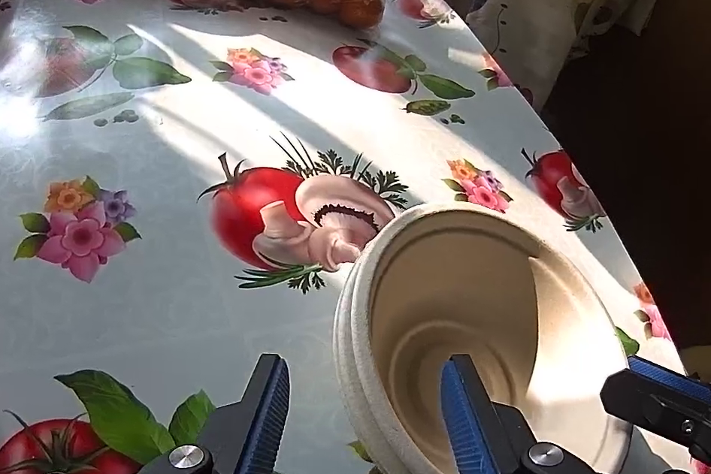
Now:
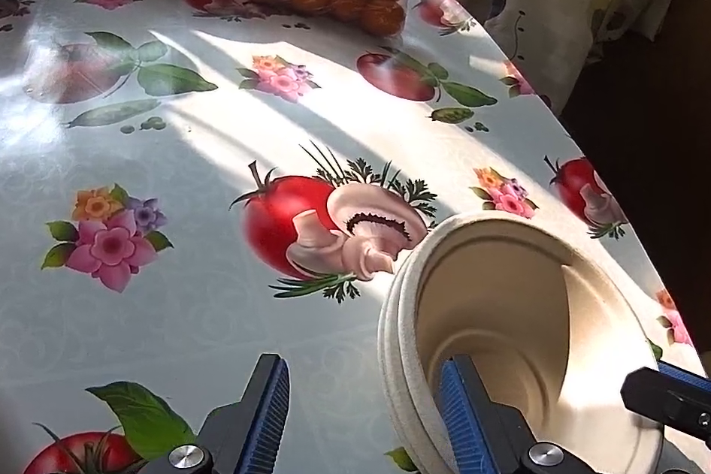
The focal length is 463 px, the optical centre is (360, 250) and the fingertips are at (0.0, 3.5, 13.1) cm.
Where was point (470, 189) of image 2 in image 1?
[442, 181]
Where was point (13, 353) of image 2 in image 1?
out of view
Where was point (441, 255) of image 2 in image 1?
[402, 244]
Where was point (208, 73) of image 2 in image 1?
[182, 66]
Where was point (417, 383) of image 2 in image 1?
[368, 373]
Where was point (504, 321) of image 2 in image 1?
[471, 313]
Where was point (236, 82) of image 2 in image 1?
[210, 74]
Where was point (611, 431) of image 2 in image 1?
[579, 427]
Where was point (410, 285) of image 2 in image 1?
[366, 274]
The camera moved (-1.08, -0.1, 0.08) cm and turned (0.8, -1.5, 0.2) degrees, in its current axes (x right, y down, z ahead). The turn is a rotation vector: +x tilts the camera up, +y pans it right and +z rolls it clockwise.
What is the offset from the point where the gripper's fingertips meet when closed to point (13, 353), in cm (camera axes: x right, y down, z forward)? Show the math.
Same point in image 1: out of view, so can't triangulate
Estimated depth ≈ 13.8 cm
Right of the camera ≈ -13.4 cm
Down from the camera ≈ 4.0 cm
From the fingertips = (right, down, depth) - fingertips = (-13.4, 4.0, 13.8) - (0.0, 3.5, 13.1) = (-13.4, 0.5, 0.7) cm
Between the fingers? no
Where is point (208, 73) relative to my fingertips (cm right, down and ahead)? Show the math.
Same point in image 1: (182, 66)
Lens distortion: too large to triangulate
Estimated depth ≈ 27.8 cm
Right of the camera ≈ -10.0 cm
Down from the camera ≈ -11.7 cm
From the fingertips = (right, down, depth) - fingertips = (-10.0, -11.7, 27.8) - (0.0, 3.5, 13.1) = (-10.0, -15.2, 14.7) cm
Between the fingers? no
